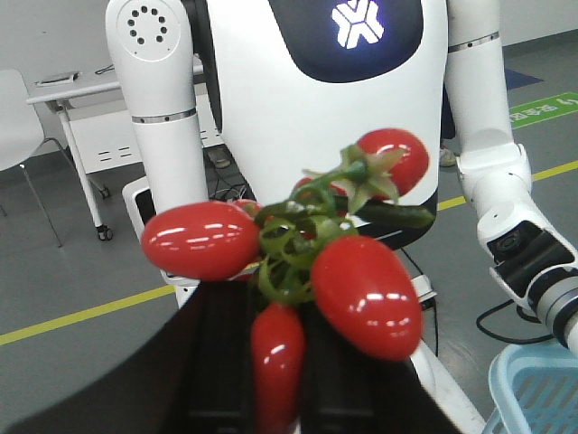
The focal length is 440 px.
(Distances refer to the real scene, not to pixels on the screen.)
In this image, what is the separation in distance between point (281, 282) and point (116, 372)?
40mm

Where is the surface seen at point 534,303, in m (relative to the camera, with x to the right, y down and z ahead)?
(0.250, 0.103, 0.437)

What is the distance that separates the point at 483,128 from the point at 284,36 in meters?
0.355

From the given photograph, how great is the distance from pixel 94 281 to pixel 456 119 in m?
1.889

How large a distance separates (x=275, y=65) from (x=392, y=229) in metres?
0.264

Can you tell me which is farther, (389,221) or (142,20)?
(142,20)

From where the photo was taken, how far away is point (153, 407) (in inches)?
2.71

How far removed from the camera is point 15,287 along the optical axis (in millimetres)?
2183

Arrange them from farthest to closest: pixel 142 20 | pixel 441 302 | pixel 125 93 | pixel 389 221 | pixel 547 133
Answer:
pixel 547 133, pixel 441 302, pixel 125 93, pixel 142 20, pixel 389 221

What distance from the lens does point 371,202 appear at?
4.69 inches

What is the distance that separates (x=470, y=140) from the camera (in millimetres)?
680

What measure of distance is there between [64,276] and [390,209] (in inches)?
93.10

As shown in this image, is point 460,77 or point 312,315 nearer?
point 312,315

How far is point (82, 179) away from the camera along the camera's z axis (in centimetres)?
230.6

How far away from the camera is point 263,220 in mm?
110

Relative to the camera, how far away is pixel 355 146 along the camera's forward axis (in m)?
0.120

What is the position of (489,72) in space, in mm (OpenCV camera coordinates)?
(297, -175, 628)

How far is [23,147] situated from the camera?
241.1 cm

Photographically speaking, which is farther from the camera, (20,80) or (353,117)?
(20,80)

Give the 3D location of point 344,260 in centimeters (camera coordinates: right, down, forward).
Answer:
(1.3, 1.3, 8.9)

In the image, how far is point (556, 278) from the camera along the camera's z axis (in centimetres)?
42.4

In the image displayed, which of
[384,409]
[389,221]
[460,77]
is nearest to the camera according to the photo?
[384,409]

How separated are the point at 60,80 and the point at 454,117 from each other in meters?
1.993
